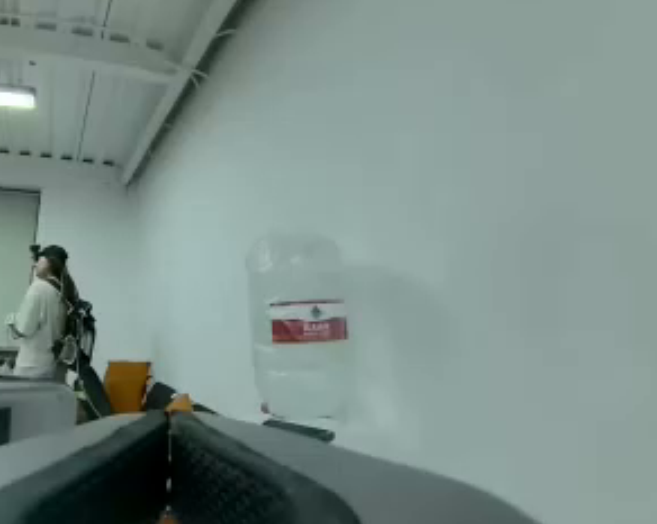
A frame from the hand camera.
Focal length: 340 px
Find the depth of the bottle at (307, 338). 0.82 meters
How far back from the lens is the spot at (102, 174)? 2.97 meters
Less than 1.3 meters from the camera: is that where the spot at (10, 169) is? no
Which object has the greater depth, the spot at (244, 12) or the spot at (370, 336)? the spot at (244, 12)
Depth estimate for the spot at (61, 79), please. 1.72 meters
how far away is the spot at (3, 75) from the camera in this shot 1.41 meters
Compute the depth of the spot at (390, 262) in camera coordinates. 0.97 meters
